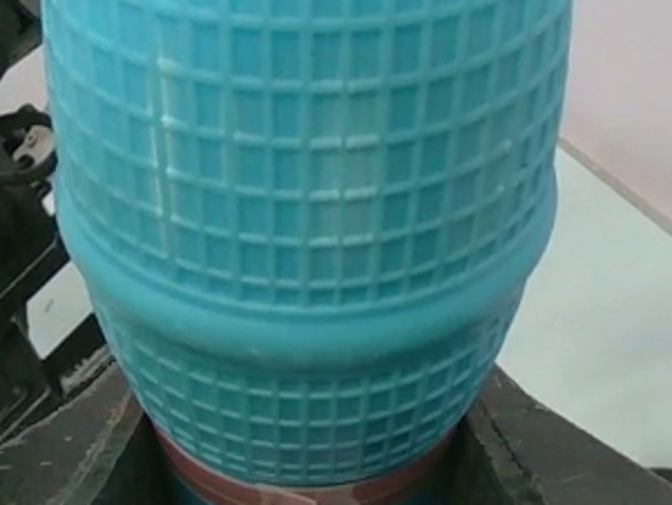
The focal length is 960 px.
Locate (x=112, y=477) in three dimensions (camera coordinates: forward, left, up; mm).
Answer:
(87, 20, -20)

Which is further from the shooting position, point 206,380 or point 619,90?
point 619,90

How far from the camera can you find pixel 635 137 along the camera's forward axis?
74.6 cm

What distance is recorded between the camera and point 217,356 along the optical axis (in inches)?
3.09

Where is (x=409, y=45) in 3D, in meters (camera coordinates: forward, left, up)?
(0.063, -0.005, 0.013)

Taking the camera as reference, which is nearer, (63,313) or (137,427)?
(137,427)

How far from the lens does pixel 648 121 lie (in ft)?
2.39

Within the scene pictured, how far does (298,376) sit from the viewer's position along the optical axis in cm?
8.0

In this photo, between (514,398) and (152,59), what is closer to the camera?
(152,59)

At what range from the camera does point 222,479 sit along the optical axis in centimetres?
9.6

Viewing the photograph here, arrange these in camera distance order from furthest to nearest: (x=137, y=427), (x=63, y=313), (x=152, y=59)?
(x=63, y=313) > (x=137, y=427) > (x=152, y=59)

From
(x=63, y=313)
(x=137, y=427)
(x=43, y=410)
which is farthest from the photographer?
(x=63, y=313)

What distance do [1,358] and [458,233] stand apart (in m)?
0.29

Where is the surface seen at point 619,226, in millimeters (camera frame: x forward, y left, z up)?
(712, -208, 19)

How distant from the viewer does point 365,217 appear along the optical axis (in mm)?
70

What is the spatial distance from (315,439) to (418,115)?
0.04 meters

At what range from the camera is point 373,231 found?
0.07m

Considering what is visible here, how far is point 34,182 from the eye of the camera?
1.130 ft

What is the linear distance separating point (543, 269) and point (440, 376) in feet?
1.98

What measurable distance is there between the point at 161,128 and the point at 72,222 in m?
0.02

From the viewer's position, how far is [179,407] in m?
0.09

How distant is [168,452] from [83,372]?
233 mm
